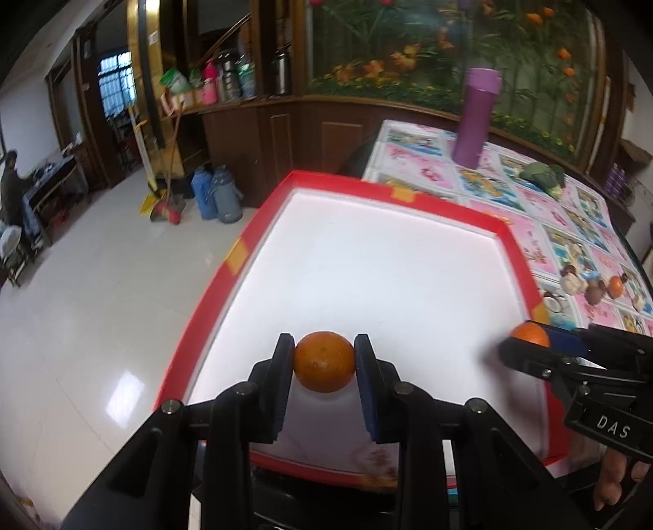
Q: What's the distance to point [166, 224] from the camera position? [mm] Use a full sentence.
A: Point [166, 224] appears at a camera distance of 1583mm.
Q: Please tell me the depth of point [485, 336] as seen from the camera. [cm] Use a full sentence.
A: The estimated depth of point [485, 336] from the camera is 17cm.
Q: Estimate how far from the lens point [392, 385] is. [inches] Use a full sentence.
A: Point [392, 385] lies at roughly 3in from the camera.
